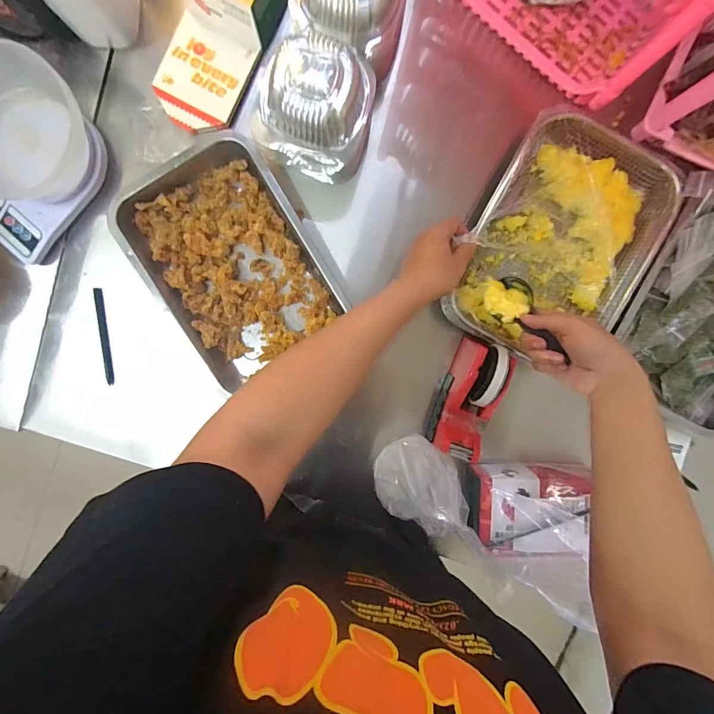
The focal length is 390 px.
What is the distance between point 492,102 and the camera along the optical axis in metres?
0.558

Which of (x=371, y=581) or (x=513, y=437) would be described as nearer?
(x=371, y=581)

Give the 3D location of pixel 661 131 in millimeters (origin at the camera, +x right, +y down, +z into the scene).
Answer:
(381, -282, 482)

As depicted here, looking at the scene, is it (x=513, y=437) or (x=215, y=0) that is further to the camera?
(x=513, y=437)

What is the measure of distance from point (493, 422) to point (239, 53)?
0.723 m

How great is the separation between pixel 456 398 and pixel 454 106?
45.3 centimetres

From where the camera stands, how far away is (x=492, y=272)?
1.783 ft

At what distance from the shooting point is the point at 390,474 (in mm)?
518

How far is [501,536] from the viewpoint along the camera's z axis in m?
0.511

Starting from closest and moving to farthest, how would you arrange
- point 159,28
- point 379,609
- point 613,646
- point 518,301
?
point 379,609, point 613,646, point 518,301, point 159,28

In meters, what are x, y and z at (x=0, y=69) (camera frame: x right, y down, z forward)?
(-0.418, -0.337, 0.452)

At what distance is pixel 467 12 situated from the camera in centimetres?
50.2

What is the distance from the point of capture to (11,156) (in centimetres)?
49.2

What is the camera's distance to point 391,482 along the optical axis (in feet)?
1.701

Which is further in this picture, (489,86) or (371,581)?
(489,86)

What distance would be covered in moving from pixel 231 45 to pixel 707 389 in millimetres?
796

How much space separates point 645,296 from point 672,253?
58 millimetres

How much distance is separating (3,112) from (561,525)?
86.3cm

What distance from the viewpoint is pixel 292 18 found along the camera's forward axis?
18.65 inches

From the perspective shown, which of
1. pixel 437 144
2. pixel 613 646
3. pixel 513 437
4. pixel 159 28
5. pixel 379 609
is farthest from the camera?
pixel 513 437

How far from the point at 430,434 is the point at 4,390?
73.1 centimetres

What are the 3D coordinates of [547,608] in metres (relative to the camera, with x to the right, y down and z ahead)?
(0.222, 0.293, 0.449)

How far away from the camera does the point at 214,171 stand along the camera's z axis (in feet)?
1.694
